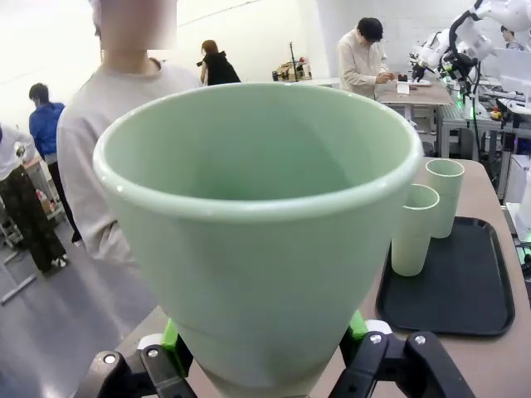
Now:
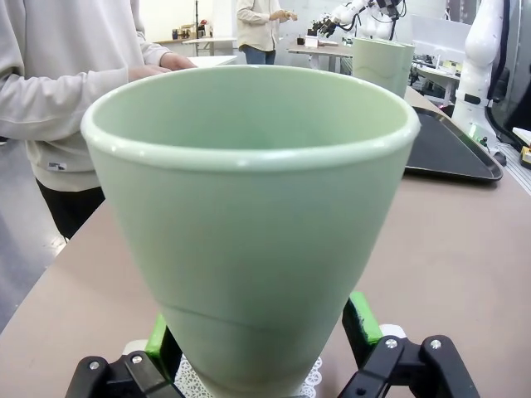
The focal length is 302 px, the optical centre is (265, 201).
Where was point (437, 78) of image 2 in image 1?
[528, 116]
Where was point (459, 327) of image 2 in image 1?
out of view
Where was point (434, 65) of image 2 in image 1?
[523, 103]
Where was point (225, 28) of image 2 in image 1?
[322, 68]
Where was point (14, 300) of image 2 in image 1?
[121, 334]
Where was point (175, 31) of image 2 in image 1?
[275, 73]
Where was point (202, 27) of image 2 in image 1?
[300, 67]
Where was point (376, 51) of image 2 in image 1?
[403, 217]
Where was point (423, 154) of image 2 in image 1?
[445, 299]
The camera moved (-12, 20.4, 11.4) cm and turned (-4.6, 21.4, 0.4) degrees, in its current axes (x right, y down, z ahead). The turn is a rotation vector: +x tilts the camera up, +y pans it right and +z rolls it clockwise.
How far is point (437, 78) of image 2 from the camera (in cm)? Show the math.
Match in image 1: (528, 116)
Lens distortion: too large to triangulate
Depth by eye: about 213.7 cm
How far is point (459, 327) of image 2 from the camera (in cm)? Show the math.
Match in image 1: out of view, so can't triangulate
Depth by eye: about 18.2 cm
